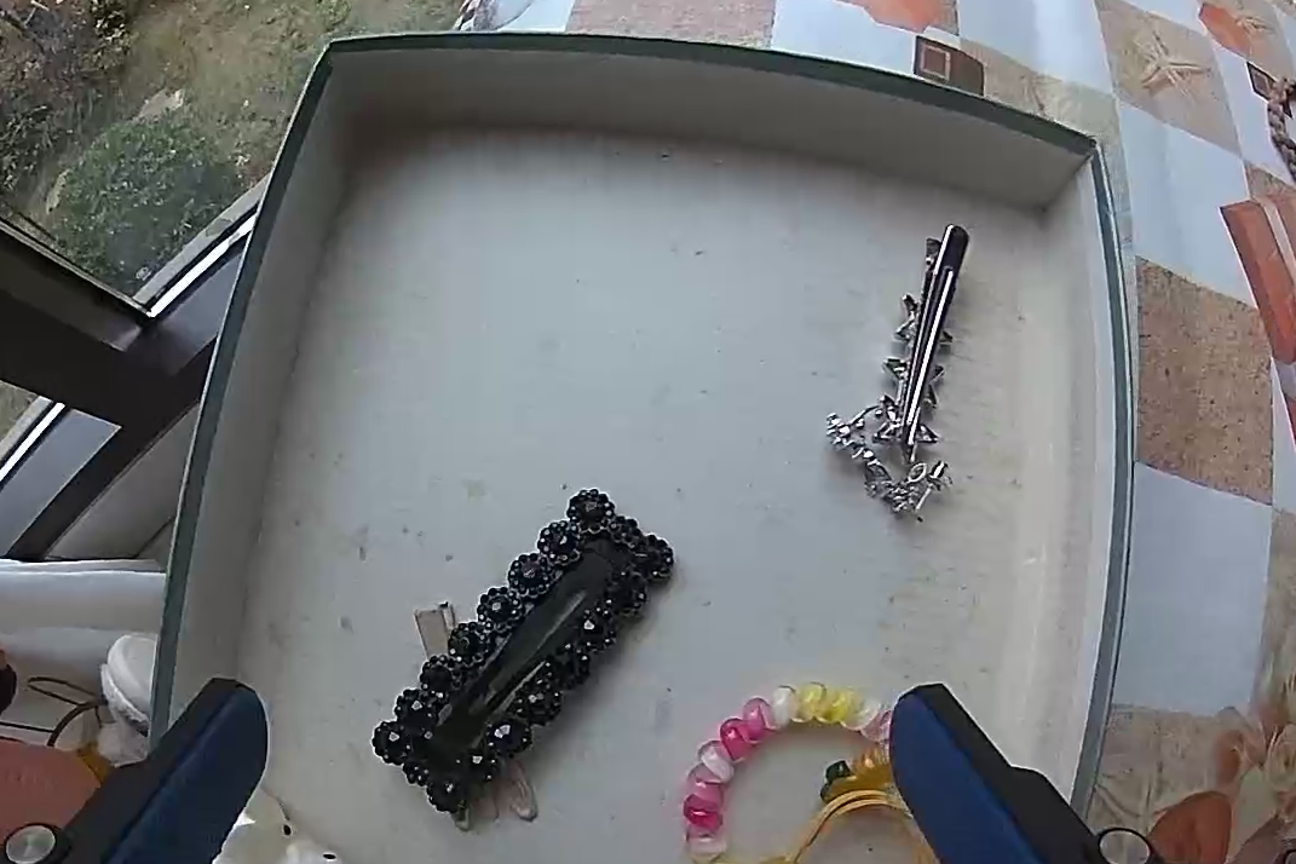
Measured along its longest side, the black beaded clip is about 81 mm.
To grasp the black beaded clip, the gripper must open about 28 mm.
